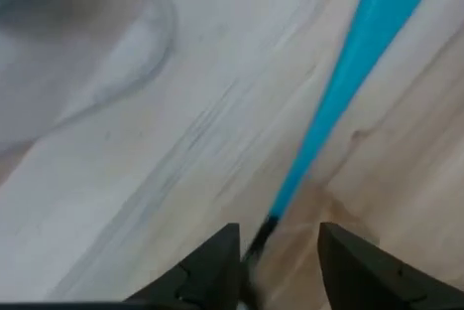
[INFO] the blue-handled utensil near x=347, y=94 lateral offset from jaws (mm; count right as positive): 26
[INFO] the blue-handled utensil near x=347, y=94 camera distance (mm): 126
[INFO] Hand cam up/down from the gripper's centerline for the blue-handled utensil near x=347, y=94: up
